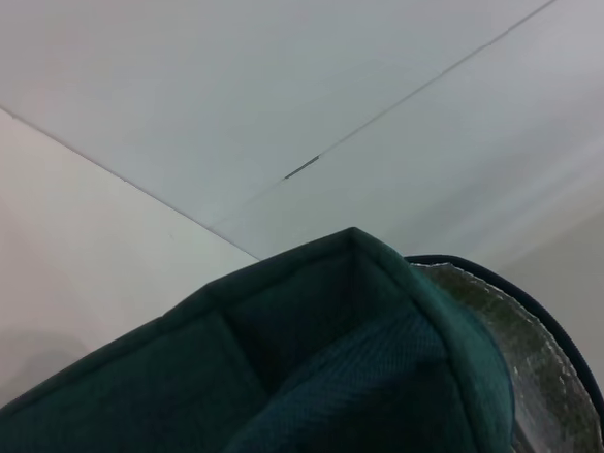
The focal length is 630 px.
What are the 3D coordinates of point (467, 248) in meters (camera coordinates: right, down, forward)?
(0.327, 0.043, 1.249)

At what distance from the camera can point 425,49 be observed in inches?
22.99

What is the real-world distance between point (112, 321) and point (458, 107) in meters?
0.478

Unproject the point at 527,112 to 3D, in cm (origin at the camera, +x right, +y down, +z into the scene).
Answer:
(28.9, -14.6, 81.3)

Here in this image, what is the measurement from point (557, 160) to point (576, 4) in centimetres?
43.0

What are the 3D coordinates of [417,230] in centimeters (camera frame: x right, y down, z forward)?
(18.7, 0.7, 101.6)

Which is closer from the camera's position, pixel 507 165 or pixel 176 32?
pixel 176 32

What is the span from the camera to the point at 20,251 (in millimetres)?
347

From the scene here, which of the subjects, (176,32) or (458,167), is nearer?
(176,32)

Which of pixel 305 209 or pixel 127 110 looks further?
pixel 305 209

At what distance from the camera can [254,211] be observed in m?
0.705

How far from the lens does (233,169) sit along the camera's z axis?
2.006 ft

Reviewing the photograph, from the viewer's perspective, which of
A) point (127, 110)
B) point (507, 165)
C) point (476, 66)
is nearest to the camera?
point (127, 110)

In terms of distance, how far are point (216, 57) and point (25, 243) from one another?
198mm

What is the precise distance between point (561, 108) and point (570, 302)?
0.799m

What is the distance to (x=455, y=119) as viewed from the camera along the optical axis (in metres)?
0.737

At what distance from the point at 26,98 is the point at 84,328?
0.543ft

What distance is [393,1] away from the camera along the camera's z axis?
1.657ft

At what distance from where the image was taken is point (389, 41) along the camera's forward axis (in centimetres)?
54.9

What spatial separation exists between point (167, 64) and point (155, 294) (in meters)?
0.170

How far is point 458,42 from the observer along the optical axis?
1.968ft

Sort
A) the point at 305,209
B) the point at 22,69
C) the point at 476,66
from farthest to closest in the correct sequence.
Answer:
the point at 305,209 > the point at 476,66 > the point at 22,69

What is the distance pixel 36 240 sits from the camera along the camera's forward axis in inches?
14.45
